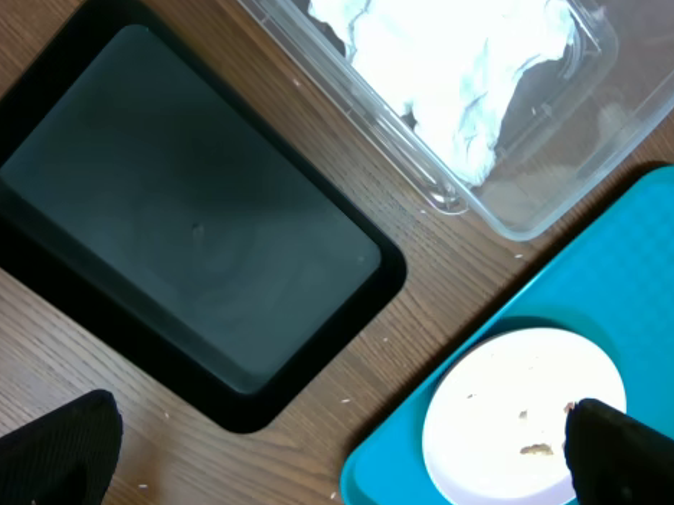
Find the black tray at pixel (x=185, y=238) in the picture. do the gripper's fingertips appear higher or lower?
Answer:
lower
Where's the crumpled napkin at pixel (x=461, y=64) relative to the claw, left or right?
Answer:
right
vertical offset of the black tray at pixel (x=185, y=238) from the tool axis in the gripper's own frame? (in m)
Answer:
down by 0.070 m
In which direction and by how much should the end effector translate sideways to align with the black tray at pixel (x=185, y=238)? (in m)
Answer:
left by 0.120 m
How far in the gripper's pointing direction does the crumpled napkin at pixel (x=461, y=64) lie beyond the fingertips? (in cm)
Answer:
~28.9 cm
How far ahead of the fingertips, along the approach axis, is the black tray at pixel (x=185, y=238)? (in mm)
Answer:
~244 mm
